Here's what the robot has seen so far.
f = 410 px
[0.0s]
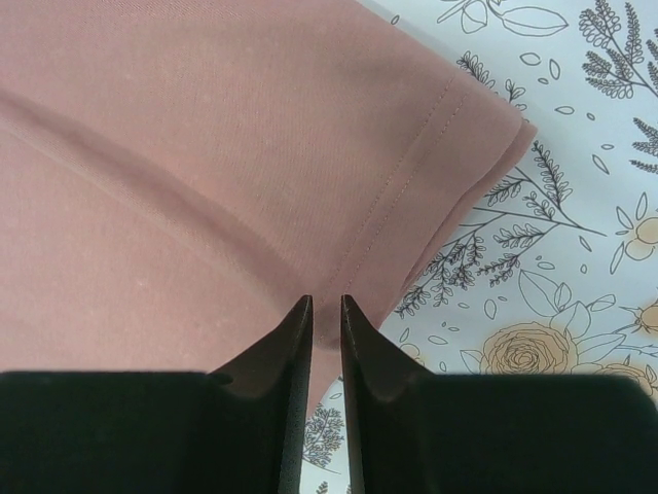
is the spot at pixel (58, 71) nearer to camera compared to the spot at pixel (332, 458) yes
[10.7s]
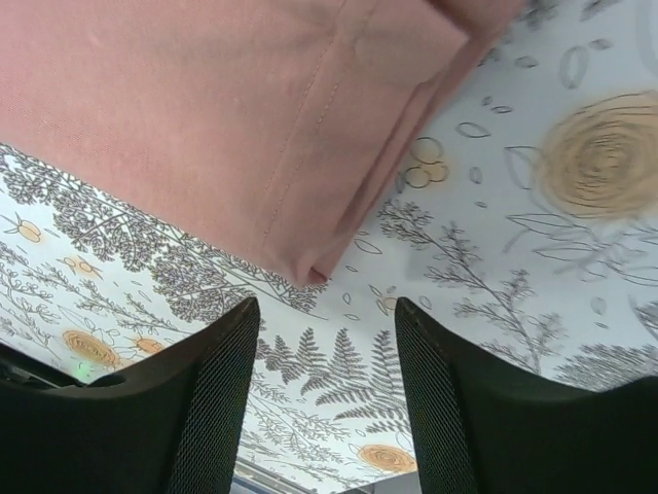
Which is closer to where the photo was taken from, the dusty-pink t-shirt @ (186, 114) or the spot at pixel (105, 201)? the dusty-pink t-shirt @ (186, 114)
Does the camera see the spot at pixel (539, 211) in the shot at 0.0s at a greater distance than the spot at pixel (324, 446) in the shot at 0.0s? no
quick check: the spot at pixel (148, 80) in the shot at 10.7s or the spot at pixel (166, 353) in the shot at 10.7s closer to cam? Pretty sure it's the spot at pixel (166, 353) in the shot at 10.7s.
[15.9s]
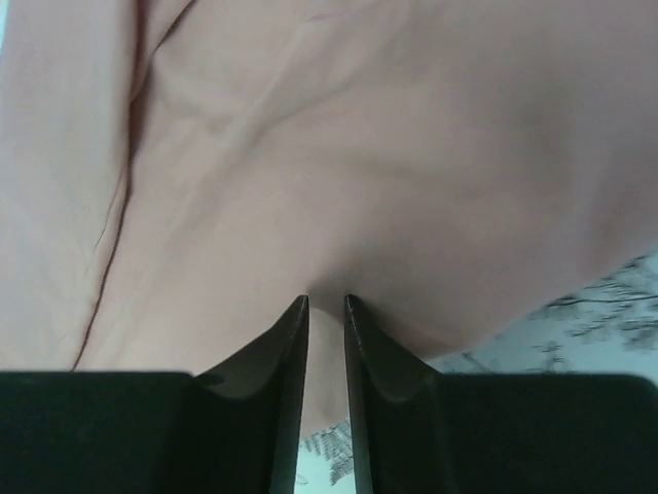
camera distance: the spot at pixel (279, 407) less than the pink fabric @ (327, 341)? yes
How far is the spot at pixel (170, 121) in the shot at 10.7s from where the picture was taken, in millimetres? Estimated at 131 mm.
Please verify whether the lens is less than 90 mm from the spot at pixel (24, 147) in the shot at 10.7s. no
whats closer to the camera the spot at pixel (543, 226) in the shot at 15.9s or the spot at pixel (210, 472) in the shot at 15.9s Pretty sure it's the spot at pixel (210, 472) in the shot at 15.9s.
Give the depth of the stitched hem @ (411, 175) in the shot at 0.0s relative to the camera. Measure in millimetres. Its depth is about 148 mm.
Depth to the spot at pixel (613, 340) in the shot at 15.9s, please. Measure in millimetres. 113 mm, roughly.
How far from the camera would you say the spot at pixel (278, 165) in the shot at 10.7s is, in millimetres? The camera is 129 mm from the spot at pixel (278, 165) in the shot at 10.7s.
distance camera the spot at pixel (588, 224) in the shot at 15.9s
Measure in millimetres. That's 107 mm.
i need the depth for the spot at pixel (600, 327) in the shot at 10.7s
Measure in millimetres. Approximately 154 mm.
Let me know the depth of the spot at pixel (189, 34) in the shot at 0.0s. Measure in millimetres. About 146 mm.
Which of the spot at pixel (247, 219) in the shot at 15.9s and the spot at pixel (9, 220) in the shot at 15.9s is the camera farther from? The spot at pixel (9, 220) in the shot at 15.9s, it's more distant.
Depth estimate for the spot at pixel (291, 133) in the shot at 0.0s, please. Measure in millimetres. 152 mm or so.
